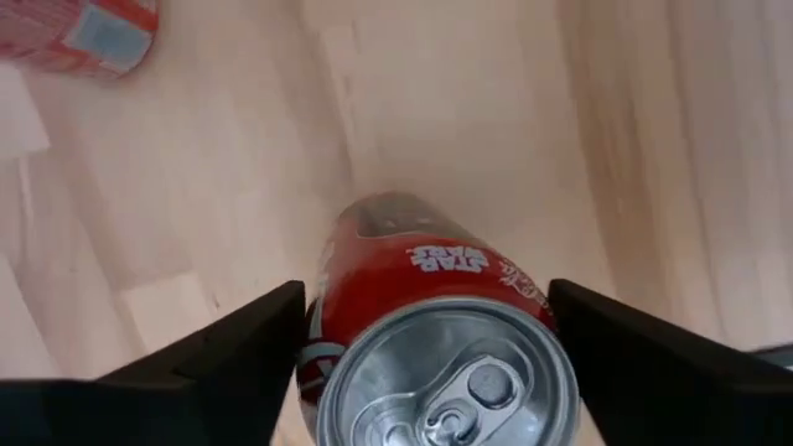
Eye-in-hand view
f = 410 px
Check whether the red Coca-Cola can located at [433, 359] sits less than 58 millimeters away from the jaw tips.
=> Yes.
